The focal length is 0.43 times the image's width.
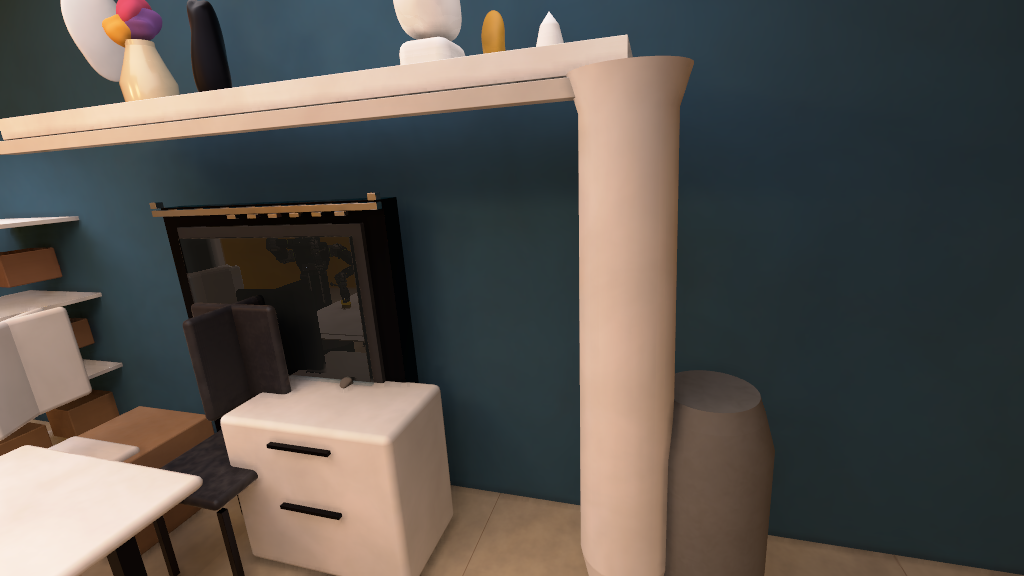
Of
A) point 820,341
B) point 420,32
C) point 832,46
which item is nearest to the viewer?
point 420,32

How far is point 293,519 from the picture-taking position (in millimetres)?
2029

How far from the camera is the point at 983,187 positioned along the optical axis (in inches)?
62.55

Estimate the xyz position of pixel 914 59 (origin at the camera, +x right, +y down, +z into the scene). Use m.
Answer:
(1.352, -0.767, 1.552)

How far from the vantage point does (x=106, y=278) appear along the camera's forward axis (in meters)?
2.98

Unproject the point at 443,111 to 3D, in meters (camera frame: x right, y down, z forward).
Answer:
(-0.197, -0.507, 1.328)

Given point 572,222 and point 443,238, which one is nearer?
point 572,222

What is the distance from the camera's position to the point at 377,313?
84.95 inches

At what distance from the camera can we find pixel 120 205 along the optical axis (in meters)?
2.78

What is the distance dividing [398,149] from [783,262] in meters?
1.73

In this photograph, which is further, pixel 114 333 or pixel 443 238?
pixel 114 333

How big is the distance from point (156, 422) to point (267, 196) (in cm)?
138.7

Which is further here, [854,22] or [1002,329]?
[1002,329]

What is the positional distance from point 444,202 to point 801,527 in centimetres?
220.8

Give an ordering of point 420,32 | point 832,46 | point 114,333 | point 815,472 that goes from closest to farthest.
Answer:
point 420,32, point 832,46, point 815,472, point 114,333

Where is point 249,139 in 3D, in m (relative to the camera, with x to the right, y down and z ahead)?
(-1.358, -0.768, 2.390)

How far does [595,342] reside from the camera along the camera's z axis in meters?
1.30

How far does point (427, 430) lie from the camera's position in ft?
6.77

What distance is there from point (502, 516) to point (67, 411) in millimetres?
2970

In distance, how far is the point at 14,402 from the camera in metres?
2.08

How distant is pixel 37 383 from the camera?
2197 millimetres

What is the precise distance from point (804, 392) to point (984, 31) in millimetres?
1372

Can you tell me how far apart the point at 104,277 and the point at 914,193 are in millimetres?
4291
